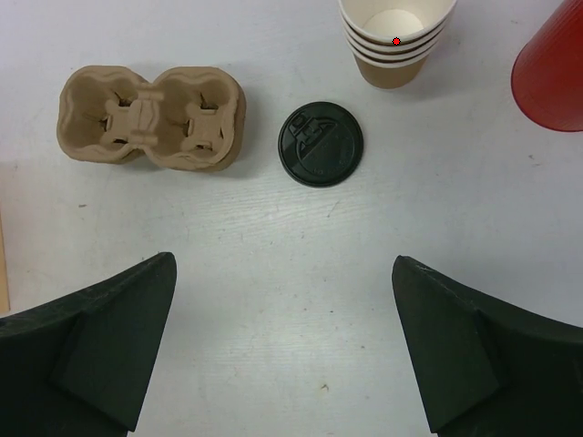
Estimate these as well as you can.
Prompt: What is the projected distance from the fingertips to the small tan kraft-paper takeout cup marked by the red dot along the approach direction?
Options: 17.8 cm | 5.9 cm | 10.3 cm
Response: 17.8 cm

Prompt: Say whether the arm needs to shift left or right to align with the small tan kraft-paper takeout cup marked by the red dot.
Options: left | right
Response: right

